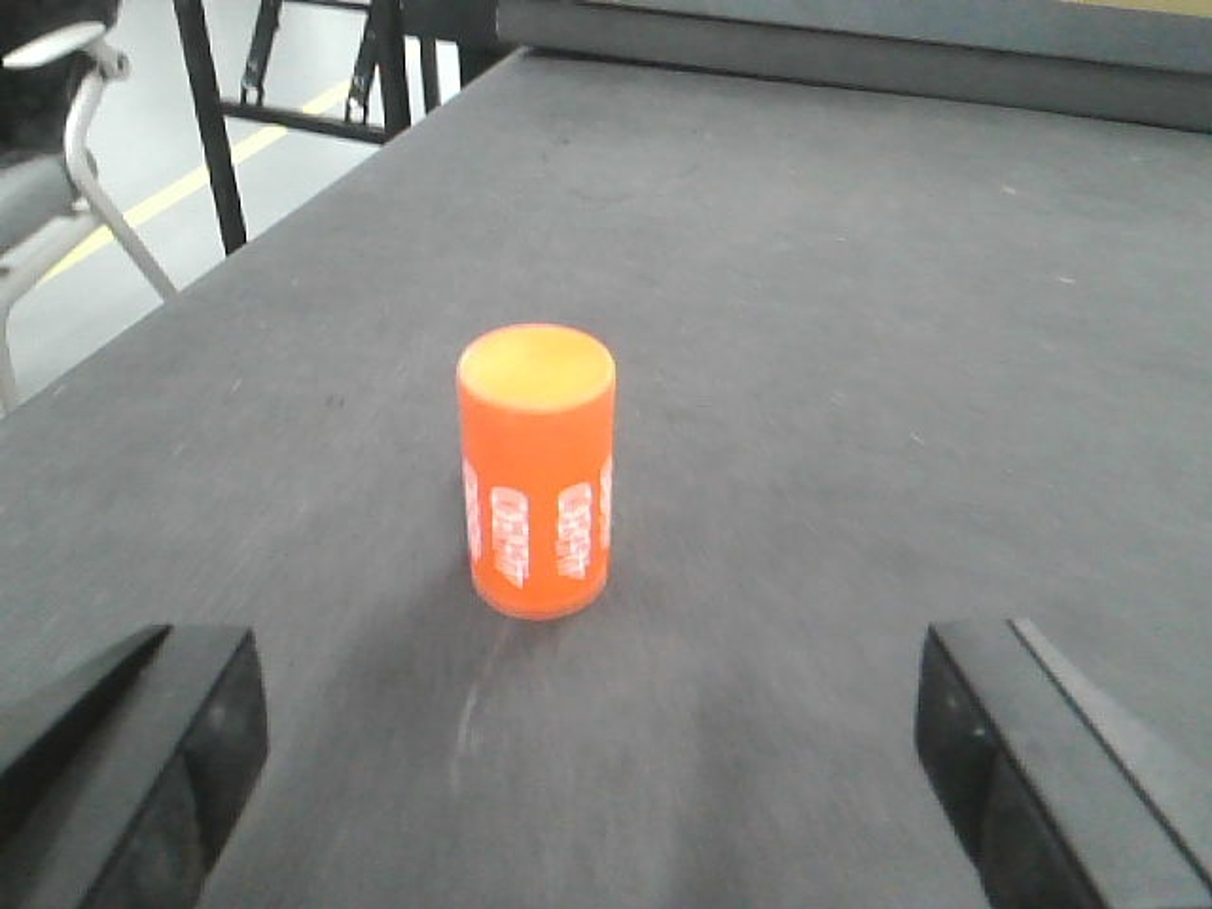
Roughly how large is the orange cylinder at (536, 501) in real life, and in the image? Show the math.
Actual size: about 8.6 cm
Opposite edges: (536, 324), (536, 618)
Size in the image = 618 - 324 = 294 px
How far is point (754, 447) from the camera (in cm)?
35.2
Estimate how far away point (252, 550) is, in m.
0.30
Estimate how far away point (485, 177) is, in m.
0.55
